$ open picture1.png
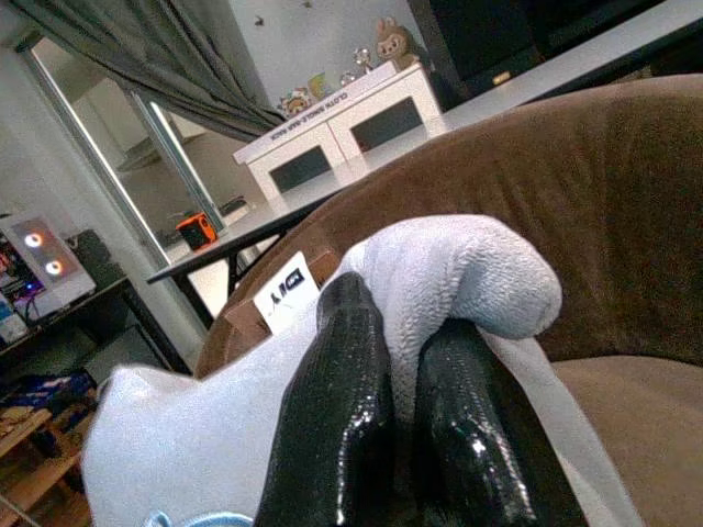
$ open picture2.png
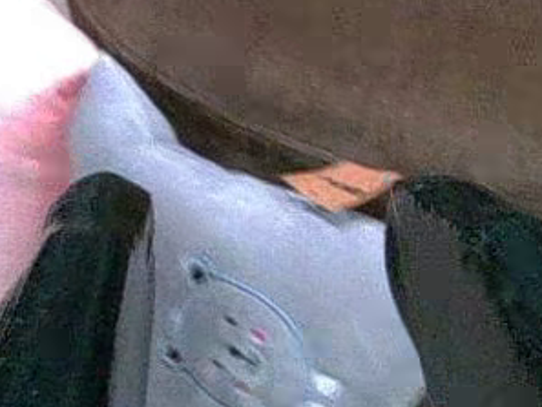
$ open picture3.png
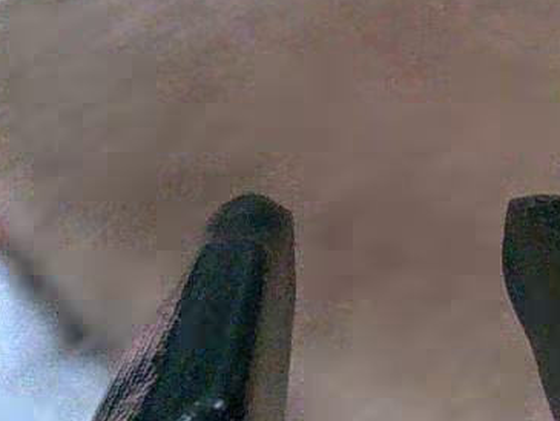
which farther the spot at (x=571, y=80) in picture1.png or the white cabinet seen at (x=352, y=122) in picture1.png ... The white cabinet seen at (x=352, y=122) in picture1.png.
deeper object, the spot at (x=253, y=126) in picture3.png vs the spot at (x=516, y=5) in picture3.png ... The spot at (x=516, y=5) in picture3.png.
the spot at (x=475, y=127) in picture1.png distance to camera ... 0.69 meters.
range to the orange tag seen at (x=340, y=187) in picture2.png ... 0.37 meters.
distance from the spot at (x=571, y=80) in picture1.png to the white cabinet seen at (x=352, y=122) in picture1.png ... 0.84 meters.
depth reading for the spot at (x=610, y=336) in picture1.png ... 0.58 meters.
